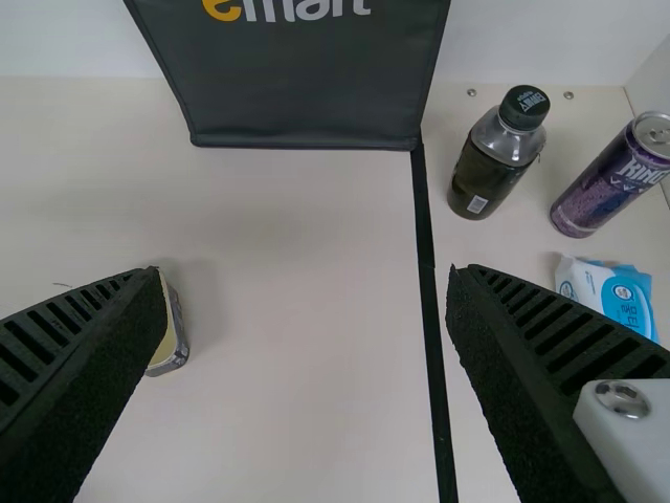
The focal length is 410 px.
depth order the surface at (77, 406) vs the tin near (173, 341) - farther = tin near (173, 341)
the purple can near (612, 179) depth estimate (mm) = 404
the bottle near (496, 157) distance from lens (mm) = 404
shallower of the surface at (580, 114) and the black strip near (432, 304) = black strip near (432, 304)
